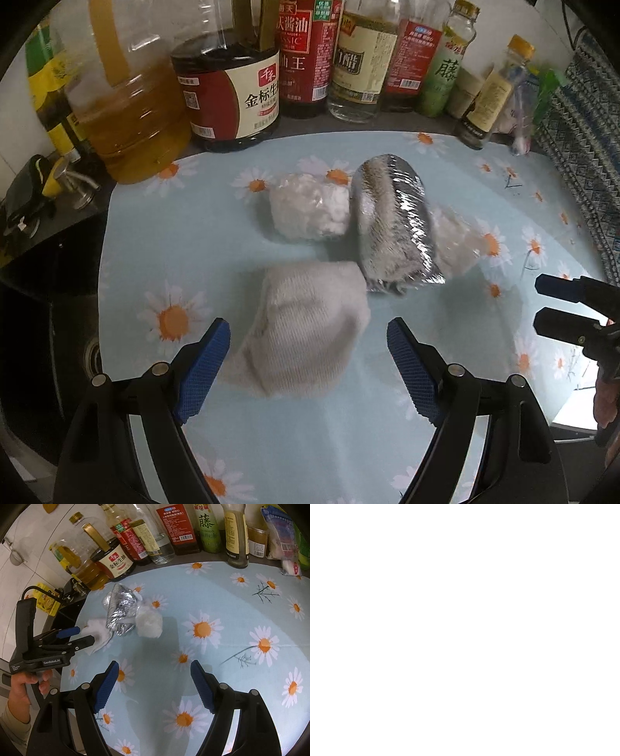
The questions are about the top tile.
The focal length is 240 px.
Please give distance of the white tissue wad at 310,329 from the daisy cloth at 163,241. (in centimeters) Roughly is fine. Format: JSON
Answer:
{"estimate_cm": 15}
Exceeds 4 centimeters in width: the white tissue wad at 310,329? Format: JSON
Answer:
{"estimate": true}
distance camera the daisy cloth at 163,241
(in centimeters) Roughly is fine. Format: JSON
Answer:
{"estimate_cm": 18}
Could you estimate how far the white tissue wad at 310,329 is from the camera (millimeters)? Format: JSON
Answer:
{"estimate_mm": 115}
